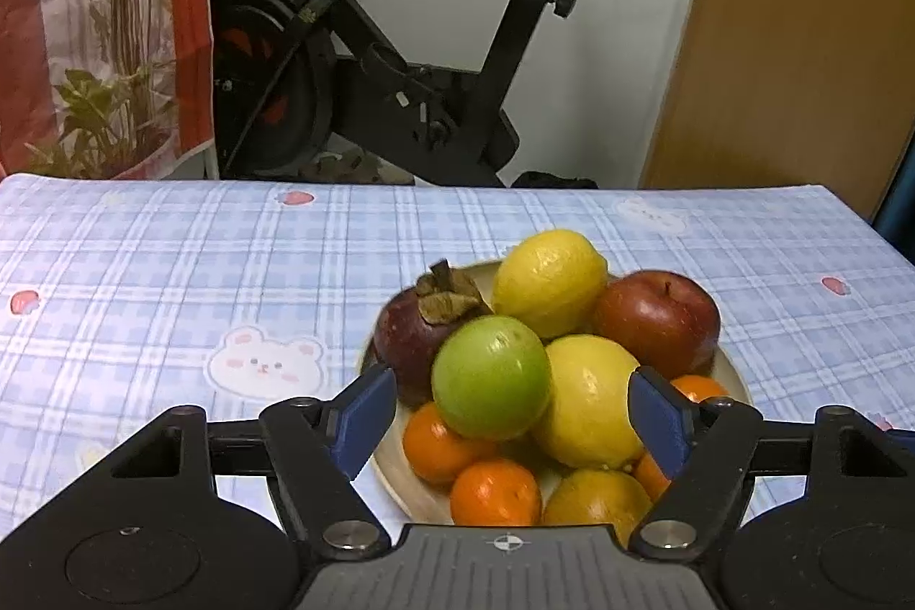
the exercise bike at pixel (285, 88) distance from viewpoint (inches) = 41.1
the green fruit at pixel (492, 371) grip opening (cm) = 4.3
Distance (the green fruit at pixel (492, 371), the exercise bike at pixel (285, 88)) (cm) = 105.7
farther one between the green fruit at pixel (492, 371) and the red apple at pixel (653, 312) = red apple
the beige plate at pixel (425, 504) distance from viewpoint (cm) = 19.4
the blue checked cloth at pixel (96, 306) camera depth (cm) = 25.6
